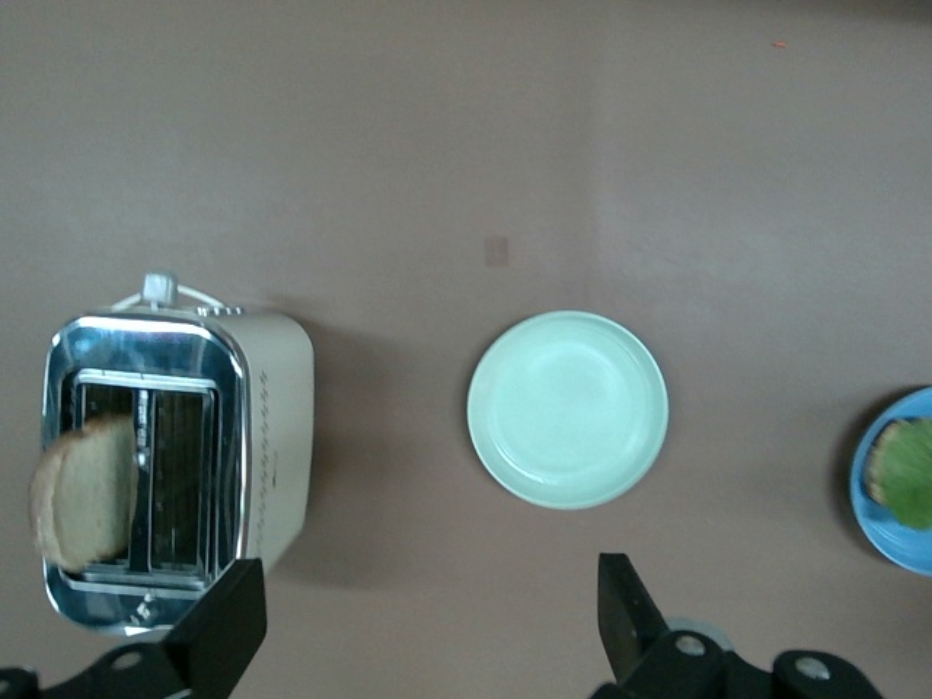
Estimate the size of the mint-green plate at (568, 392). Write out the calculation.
Real size ≈ 19.8 cm
Edge pixels: (497, 480), (637, 340)
Size in the image = sqrt((637 - 497)^2 + (480 - 340)^2) = 198 px
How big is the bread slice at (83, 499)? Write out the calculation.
Real size ≈ 10.0 cm
Edge pixels: (83, 428), (83, 568)
Size in the image = 568 - 428 = 140 px
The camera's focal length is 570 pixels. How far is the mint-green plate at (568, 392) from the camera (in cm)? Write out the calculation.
Depth = focal length * real size / size in the image = 570 * 19.8 / 198 = 57.0 cm
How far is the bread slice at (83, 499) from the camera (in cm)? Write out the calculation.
Depth = focal length * real size / size in the image = 570 * 10.0 / 140 = 40.7 cm
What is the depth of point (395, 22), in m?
0.552
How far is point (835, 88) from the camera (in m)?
0.552
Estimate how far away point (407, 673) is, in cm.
61.7
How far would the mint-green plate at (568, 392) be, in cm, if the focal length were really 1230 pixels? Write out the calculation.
Depth = focal length * real size / size in the image = 1230 * 19.8 / 198 = 123.0 cm
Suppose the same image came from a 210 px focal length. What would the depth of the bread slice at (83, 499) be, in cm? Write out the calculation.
Depth = focal length * real size / size in the image = 210 * 10.0 / 140 = 15.0 cm
